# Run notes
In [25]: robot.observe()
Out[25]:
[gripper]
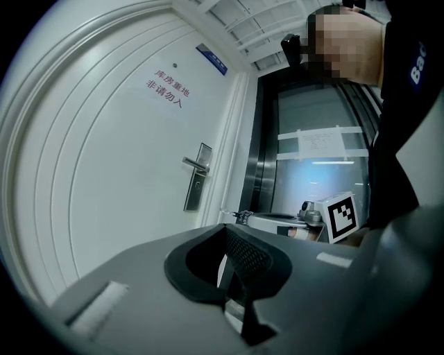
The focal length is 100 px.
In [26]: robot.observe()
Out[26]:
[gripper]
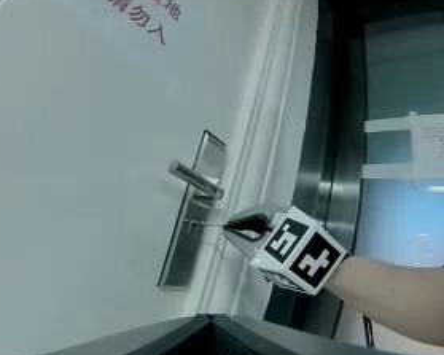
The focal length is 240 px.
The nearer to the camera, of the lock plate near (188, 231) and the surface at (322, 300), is the lock plate near (188, 231).
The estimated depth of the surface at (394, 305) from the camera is 0.234 m.
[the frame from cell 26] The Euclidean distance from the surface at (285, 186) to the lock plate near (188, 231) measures 0.355 m.
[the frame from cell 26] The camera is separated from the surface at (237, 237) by 0.366 m.
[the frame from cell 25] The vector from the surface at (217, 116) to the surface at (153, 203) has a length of 0.556 m.
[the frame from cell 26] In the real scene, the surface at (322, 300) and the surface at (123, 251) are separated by 0.599 m, point to point.
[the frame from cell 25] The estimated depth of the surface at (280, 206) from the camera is 0.616 m.
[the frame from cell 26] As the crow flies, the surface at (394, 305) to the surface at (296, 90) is 0.704 m.
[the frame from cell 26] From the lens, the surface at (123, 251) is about 0.360 m away.
